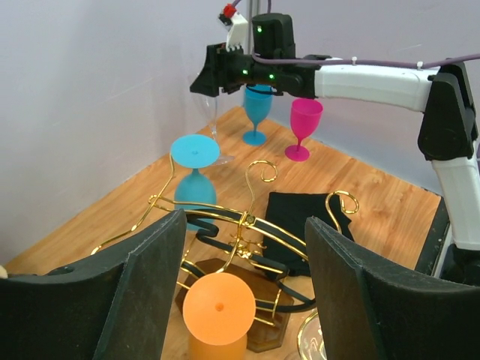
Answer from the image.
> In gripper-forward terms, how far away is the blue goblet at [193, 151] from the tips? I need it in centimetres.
It's 24.8cm.
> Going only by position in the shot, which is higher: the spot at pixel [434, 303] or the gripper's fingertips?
The gripper's fingertips are higher in the shot.
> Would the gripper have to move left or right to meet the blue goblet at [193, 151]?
Left for the blue goblet at [193, 151].
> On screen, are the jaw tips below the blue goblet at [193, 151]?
Yes.
